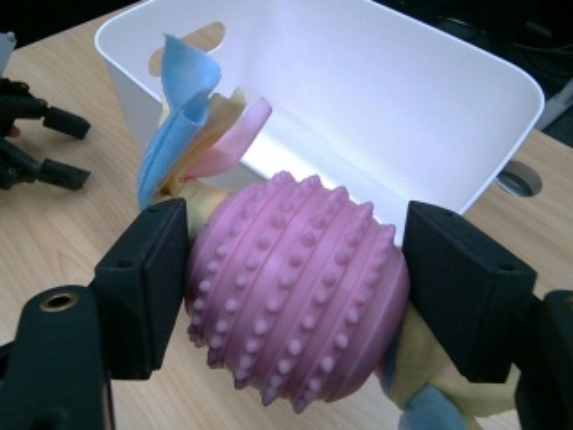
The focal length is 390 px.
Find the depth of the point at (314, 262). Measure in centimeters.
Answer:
The point at (314, 262) sits about 8.5 centimeters away.
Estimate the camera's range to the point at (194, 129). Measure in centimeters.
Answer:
The point at (194, 129) sits about 9.1 centimeters away.
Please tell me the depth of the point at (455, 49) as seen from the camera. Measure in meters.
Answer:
Approximately 0.271 meters.
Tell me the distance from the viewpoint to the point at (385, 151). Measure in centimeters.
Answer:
35.8 centimeters, roughly.
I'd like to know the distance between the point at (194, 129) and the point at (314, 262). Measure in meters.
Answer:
That's roughly 0.042 meters.
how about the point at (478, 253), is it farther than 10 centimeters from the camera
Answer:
No
